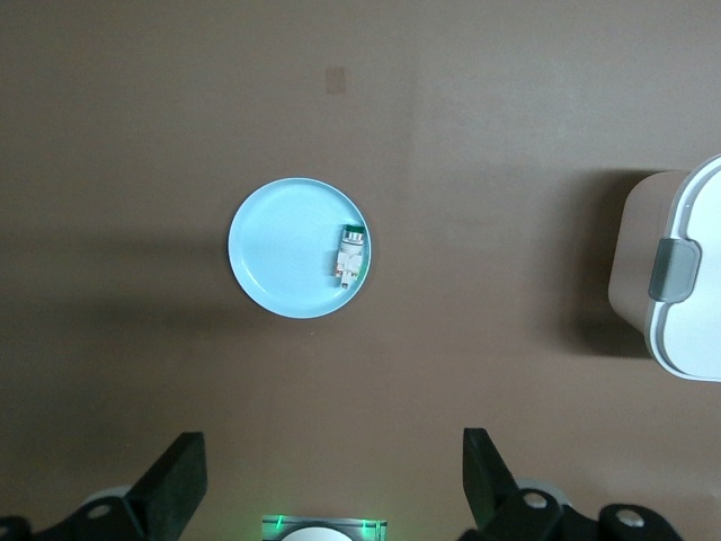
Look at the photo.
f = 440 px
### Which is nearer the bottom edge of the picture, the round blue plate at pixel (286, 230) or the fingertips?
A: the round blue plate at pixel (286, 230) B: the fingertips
B: the fingertips

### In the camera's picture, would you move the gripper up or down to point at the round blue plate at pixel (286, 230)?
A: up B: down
A: up

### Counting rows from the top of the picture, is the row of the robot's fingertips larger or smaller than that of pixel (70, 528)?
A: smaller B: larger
A: smaller

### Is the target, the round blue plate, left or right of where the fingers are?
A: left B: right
A: left

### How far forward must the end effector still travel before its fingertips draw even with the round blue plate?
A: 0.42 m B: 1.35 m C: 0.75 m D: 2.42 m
A: 0.42 m

